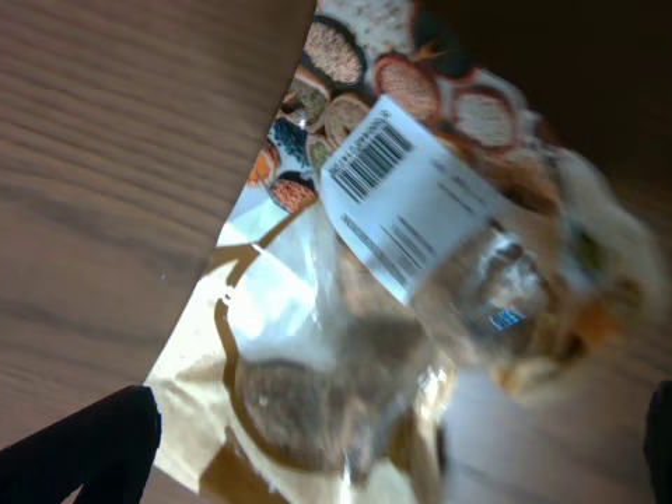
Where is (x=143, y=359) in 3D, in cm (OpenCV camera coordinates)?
(-8.4, 4.7, 20.6)

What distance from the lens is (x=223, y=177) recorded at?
0.167m

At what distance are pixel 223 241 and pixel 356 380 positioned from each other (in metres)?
0.066

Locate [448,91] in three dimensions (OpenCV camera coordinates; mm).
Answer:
(30, -43, 119)

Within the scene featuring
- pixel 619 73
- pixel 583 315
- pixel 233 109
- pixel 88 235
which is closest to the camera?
pixel 583 315

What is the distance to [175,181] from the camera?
17.1 centimetres

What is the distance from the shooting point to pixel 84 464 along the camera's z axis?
0.076 metres

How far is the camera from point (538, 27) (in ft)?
0.431

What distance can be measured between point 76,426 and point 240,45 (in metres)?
0.120

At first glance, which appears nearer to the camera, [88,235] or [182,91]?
[182,91]

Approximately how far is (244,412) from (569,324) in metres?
0.125

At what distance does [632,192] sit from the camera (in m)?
0.142

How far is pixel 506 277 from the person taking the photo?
0.115 meters

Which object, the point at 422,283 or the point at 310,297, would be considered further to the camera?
the point at 310,297

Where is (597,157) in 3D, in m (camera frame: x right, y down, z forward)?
(0.085, -0.031, 0.141)

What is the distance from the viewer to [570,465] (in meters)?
0.187

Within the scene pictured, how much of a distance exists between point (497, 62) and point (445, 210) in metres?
0.053

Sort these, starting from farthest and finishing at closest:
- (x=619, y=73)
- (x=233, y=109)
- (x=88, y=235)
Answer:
(x=88, y=235), (x=233, y=109), (x=619, y=73)

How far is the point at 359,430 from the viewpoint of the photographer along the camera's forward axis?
138 millimetres

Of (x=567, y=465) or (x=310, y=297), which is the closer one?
(x=310, y=297)

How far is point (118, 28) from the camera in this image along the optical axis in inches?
6.10

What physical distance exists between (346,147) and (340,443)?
0.090m

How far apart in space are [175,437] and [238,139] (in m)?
0.135
